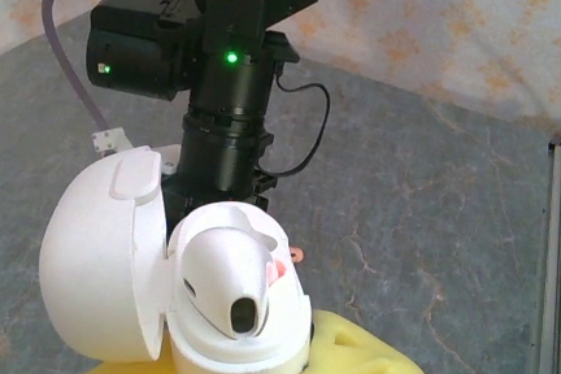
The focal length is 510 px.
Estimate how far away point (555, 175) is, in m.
0.59
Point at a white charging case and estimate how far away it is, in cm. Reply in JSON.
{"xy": [113, 269], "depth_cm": 6.2}
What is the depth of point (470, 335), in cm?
41.5
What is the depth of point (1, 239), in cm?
46.0
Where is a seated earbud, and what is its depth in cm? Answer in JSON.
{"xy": [239, 288], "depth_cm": 6.5}
